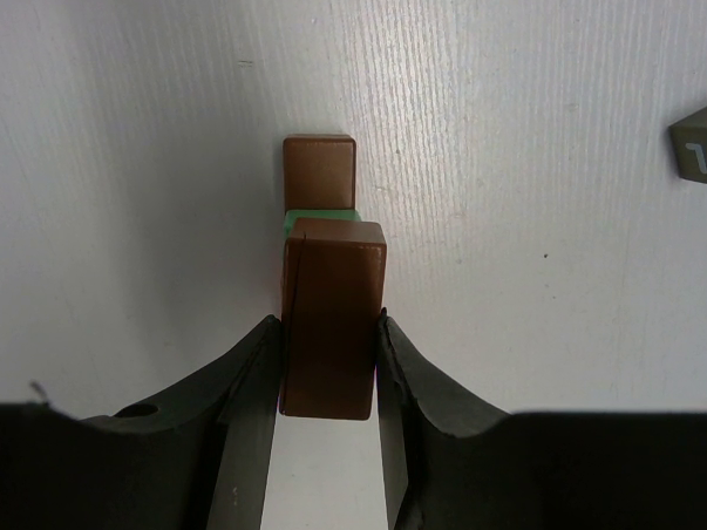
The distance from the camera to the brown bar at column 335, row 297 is 13.3 centimetres.
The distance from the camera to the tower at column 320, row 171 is 18.9 centimetres.
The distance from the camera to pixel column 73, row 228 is 21.6 centimetres.
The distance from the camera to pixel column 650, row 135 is 22.5 centimetres.
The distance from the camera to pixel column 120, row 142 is 20.6 centimetres.
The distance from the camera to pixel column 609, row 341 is 26.1 centimetres.
